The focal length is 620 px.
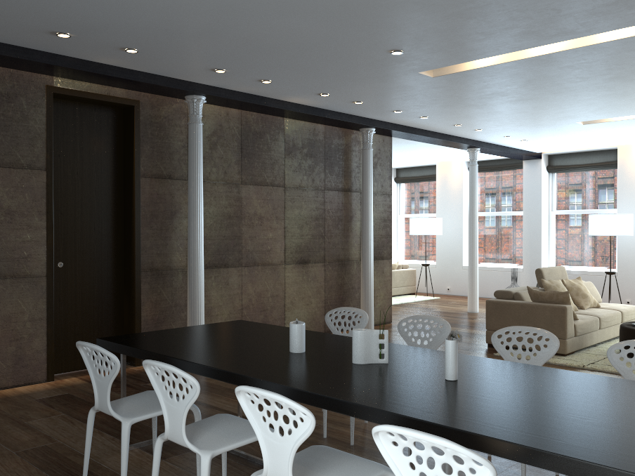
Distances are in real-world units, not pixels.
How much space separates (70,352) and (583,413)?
5266mm

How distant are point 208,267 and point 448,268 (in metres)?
8.09

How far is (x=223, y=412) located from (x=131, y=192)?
2.78 metres

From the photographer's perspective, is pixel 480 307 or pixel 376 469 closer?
pixel 376 469

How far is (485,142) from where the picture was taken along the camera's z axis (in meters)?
10.9

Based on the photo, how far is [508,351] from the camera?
385 centimetres

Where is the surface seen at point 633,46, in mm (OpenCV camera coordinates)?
(2685, -1628, 5332)

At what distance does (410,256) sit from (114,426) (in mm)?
11365

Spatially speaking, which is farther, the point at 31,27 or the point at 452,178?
the point at 452,178

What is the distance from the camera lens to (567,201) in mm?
12589

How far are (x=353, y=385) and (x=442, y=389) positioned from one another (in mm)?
390

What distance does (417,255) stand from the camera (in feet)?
49.4

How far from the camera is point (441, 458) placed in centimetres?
187

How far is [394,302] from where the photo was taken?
1234 cm

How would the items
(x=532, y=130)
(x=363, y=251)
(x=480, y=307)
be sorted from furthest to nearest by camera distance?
(x=480, y=307)
(x=532, y=130)
(x=363, y=251)

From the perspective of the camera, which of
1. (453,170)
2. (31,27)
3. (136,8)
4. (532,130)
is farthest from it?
(453,170)

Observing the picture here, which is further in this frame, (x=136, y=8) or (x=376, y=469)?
(x=136, y=8)

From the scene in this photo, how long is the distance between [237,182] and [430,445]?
5925mm

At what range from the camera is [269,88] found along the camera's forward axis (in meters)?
6.81

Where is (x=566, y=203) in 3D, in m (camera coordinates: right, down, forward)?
(5.02, -0.69, 12.62)

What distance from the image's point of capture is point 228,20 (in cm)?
463

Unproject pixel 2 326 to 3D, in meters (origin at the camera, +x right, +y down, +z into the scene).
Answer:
(-2.83, 0.79, 5.57)

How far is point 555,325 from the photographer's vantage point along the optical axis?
279 inches
